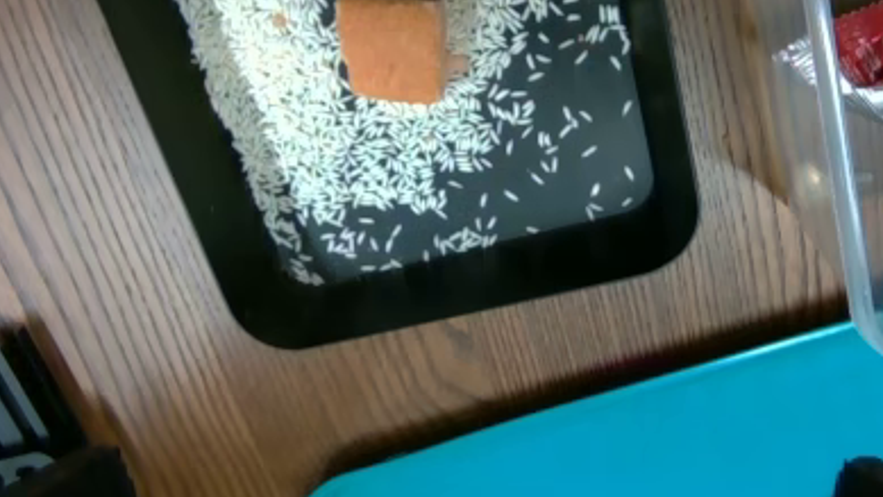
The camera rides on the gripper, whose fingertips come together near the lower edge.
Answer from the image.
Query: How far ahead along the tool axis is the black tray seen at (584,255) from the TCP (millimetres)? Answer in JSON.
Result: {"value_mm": 197}
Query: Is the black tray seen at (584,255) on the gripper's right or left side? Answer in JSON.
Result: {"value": "right"}
